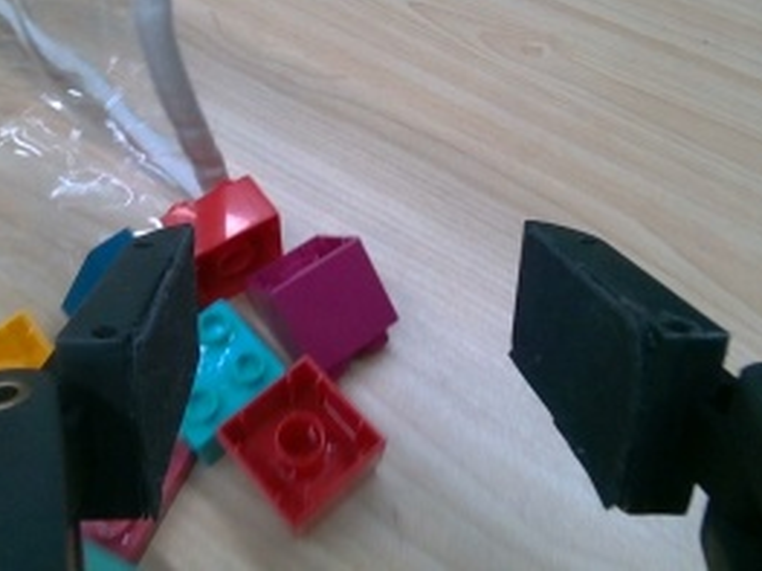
Prompt: Along the viewing direction, how far away is the magenta block seen at (x=320, y=297)? A rough figure will do.
Response: 18cm

Prompt: Is the magenta block seen at (x=320, y=297)'s width bigger than 8.2cm?
Response: Nope

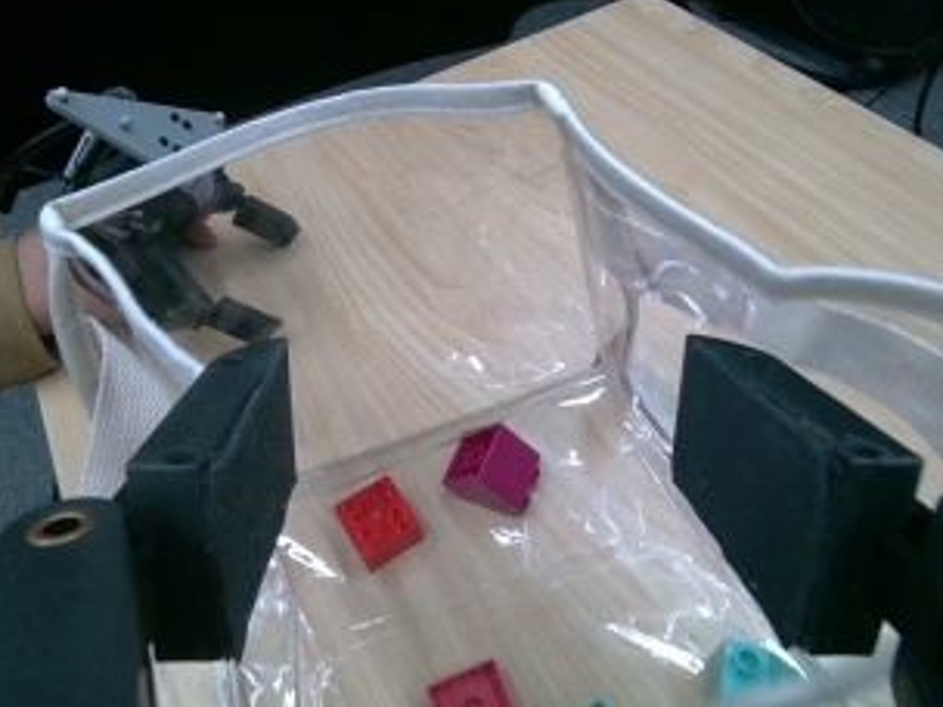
Prompt: Along the viewing direction, how far away is the magenta cube seen at (x=494, y=469)? A rough figure will do.
Response: 32cm

Prompt: Is the magenta cube seen at (x=494, y=469)'s width bigger than 9cm?
Response: Nope

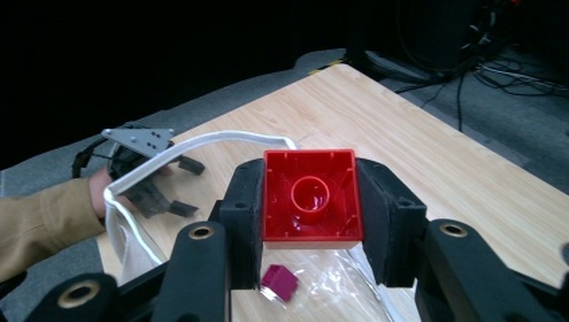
Prompt: Along the viewing direction, how far away is the small red plastic brick seen at (x=279, y=281)? A rough figure will do.
Response: 34cm

Prompt: Is the small red plastic brick seen at (x=279, y=281)'s width bigger than 2cm?
Response: Yep

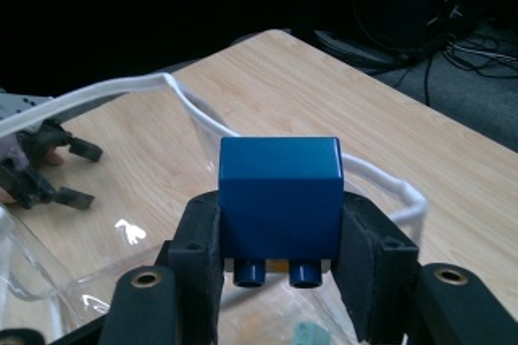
Prompt: Along the viewing direction, how far away is the blue block seen at (x=281, y=179)? A rough figure will do.
Response: 9cm

Prompt: Is the blue block seen at (x=281, y=179)'s width bigger than 7cm?
Response: Nope

